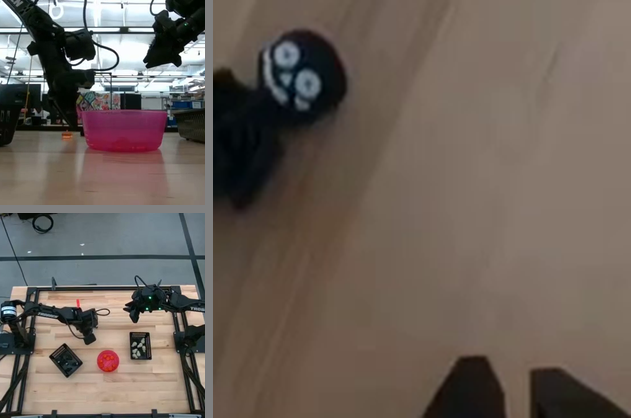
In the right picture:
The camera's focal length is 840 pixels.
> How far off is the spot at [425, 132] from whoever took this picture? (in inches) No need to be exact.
5in
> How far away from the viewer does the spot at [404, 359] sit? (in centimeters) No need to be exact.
13cm
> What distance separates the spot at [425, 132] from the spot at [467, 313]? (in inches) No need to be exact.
1in
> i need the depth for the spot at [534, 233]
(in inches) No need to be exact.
5in
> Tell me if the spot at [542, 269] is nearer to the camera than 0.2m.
yes
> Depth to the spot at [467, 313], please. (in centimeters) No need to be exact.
13cm
